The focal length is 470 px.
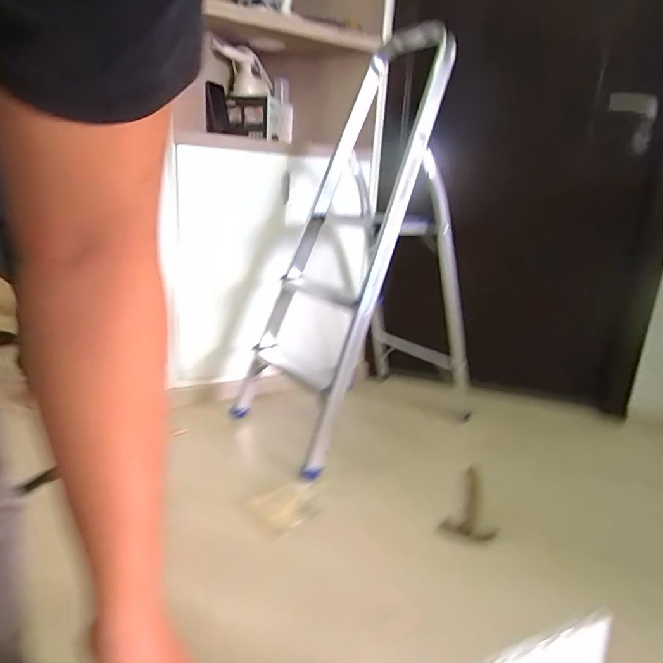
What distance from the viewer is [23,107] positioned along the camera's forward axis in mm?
223

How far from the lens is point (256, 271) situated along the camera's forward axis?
159.3 cm

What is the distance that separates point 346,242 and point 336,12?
753 mm

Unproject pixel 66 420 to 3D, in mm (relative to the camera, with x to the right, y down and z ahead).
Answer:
(-167, 56, 297)

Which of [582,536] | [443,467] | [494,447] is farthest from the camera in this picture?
[494,447]

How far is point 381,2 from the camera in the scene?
1.524 metres

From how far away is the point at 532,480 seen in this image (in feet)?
5.313

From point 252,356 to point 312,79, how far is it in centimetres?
96.1

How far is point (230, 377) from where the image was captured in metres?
1.489

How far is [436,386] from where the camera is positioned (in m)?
1.724

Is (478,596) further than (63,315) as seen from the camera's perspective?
Yes

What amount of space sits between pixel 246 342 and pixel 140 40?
1.293 metres

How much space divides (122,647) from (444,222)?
1.183 meters

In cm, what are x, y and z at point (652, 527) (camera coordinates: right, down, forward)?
(95.1, 58.2, 142.4)

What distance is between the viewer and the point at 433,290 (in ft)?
4.621

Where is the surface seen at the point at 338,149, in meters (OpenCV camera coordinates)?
(0.021, -0.546, 1.412)

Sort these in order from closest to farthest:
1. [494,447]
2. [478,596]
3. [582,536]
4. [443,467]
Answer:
[478,596], [443,467], [582,536], [494,447]

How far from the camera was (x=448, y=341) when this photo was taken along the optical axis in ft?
4.741

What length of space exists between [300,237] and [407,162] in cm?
40.5

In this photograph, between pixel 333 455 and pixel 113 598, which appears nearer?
pixel 113 598

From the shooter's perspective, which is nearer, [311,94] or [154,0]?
[154,0]

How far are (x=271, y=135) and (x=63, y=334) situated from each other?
143.9 centimetres

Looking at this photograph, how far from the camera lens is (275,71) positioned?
1.668 metres
